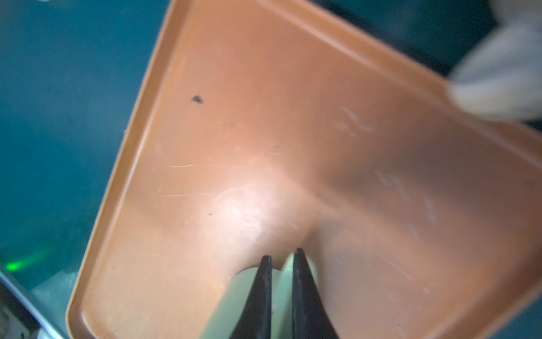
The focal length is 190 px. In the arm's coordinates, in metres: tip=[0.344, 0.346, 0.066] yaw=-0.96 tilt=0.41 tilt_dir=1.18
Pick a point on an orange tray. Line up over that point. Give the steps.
Orange tray: at (324, 153)
Going straight down, the gripper lands at: (287, 223)
Error right in the picture ≈ 0.024 m
Error up in the picture ≈ 0.049 m
Picture right, in the arm's axes = (cos(yaw), sin(yaw)) = (cos(-0.96), sin(-0.96)) = (0.574, -0.819)
Picture up, in the arm's axes = (-sin(yaw), cos(yaw)) = (0.819, 0.574)
Move = error right × picture right + error up × picture up = 0.024 × (0.574, -0.819) + 0.049 × (0.819, 0.574) = (0.054, 0.008) m
Target = tip + move = (0.344, 0.346) + (0.054, 0.008) = (0.398, 0.354) m
Length of the move = √(0.054² + 0.008²) = 0.055 m
Lined up to begin with (within 0.02 m)? 0.055 ≥ 0.02, so no
